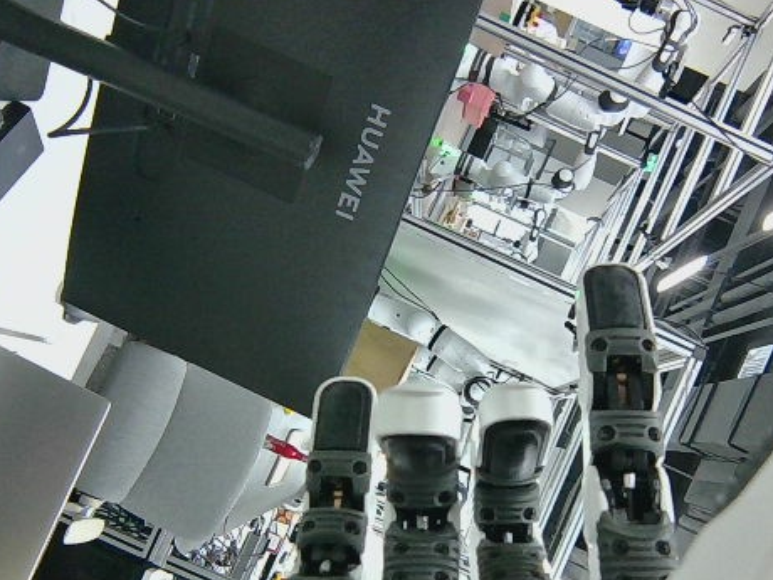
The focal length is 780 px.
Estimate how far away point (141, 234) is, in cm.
79.2
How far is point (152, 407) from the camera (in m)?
2.008
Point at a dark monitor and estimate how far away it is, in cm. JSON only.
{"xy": [234, 256], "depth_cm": 77.8}
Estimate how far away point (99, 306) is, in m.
0.840
